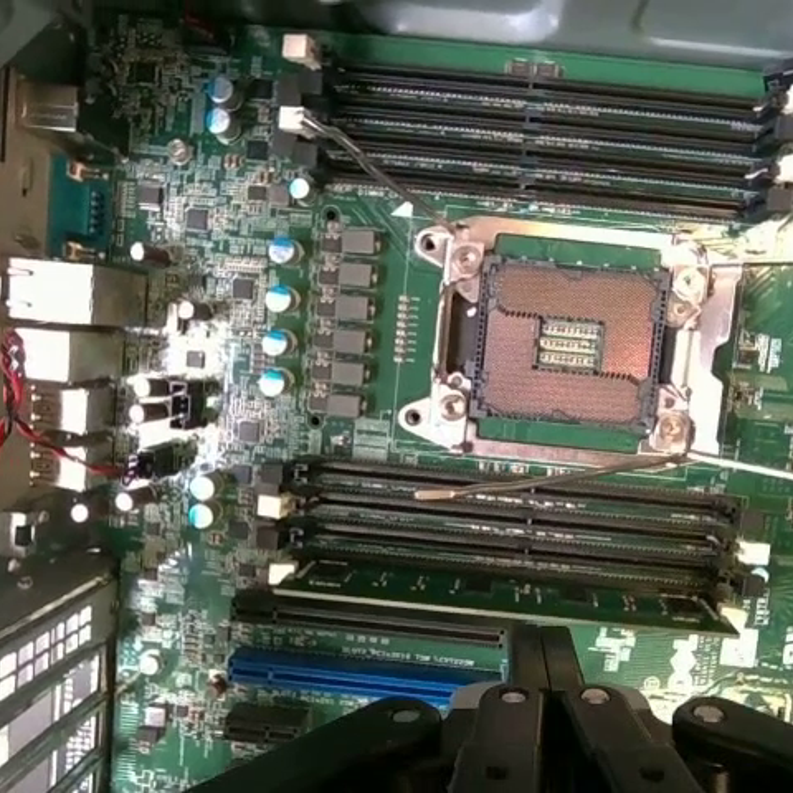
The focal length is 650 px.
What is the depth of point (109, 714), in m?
0.223
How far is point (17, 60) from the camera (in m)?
0.176
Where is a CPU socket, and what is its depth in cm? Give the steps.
Position in the image: (562, 341)
Edges: (478, 335), (660, 353)
Size in the image = sqrt((660 - 478)^2 + (353 - 335)^2) = 183 px
Physical size ≈ 5.9 cm
Depth = focal length * physical size / size in the image = 650 * 5.9 / 183 = 21.0 cm
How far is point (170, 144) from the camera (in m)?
0.206
